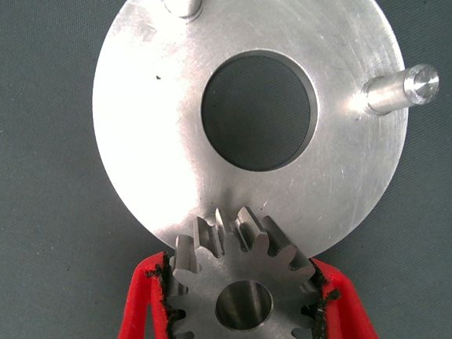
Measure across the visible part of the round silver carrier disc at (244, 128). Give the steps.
True span ≈ 13.2 cm
Opposite edges: (95, 128), (406, 128)
Apparent span = 406 − 95 = 311 px
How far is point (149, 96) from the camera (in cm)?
12.0
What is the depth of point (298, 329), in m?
0.134
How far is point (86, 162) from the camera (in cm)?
12.6
